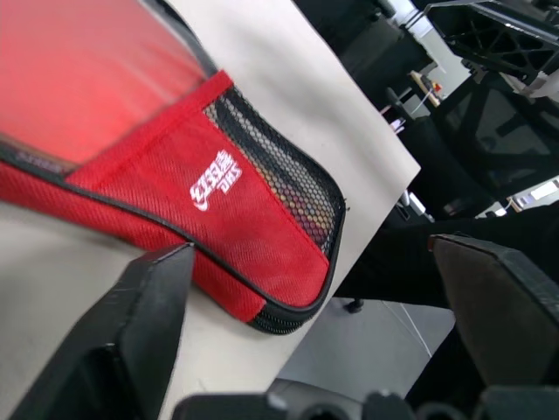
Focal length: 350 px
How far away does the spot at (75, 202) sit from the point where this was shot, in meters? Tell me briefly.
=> It's roughly 0.121m from the lens.
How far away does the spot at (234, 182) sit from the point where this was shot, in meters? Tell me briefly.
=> It's roughly 0.179m from the lens.
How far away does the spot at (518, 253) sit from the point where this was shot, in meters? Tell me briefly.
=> It's roughly 0.077m from the lens.
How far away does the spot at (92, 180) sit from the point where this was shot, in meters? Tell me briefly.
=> It's roughly 0.129m from the lens.
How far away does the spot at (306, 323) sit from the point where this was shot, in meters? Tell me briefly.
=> It's roughly 0.185m from the lens.
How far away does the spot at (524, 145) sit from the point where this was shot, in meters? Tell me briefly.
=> It's roughly 1.085m from the lens.
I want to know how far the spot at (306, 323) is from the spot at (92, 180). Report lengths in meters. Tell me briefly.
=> Estimated: 0.125m.
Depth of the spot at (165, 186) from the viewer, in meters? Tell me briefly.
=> Looks like 0.149m.
